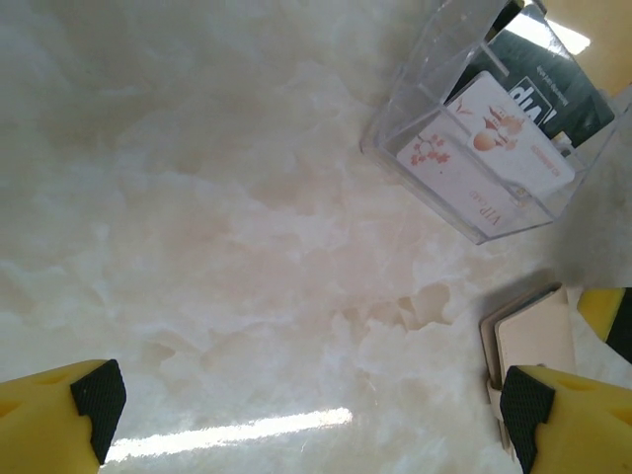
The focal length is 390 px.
As for the surface at (442, 208) and the card holder seen at (425, 118), the farther away is the surface at (442, 208).
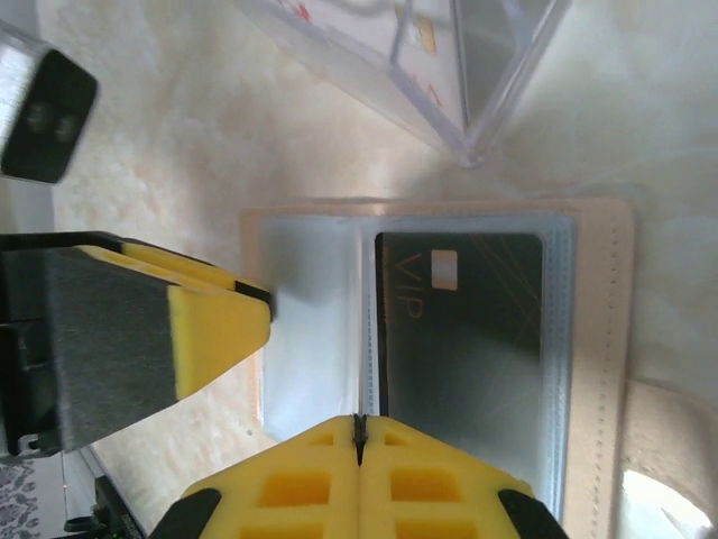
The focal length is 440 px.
As for the surface at (242, 343) and the surface at (458, 65), the farther away is the surface at (242, 343).
